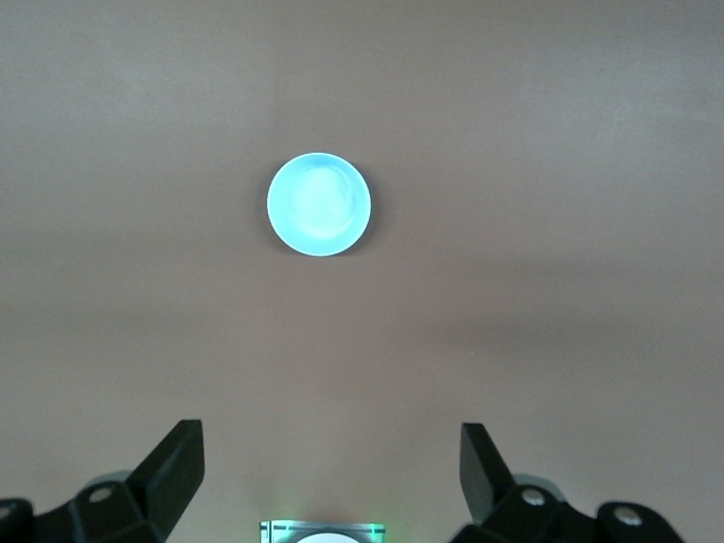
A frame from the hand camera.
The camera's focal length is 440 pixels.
1. Give me the depth of the surface at (0, 313). I need it in mm.
The camera is 579mm from the surface at (0, 313).
2. Find the distance between the surface at (317, 181) and the camera. I need it in mm.
About 543mm.
3. How far does the camera sit from the surface at (444, 324)? I need it in mm.
The surface at (444, 324) sits about 593mm away.
4. Give me the depth of the surface at (71, 295). I need it in mm.
The surface at (71, 295) sits about 575mm away.
5. From the camera, how far is the surface at (330, 111)? I need it in mm.
Roughly 523mm from the viewpoint.
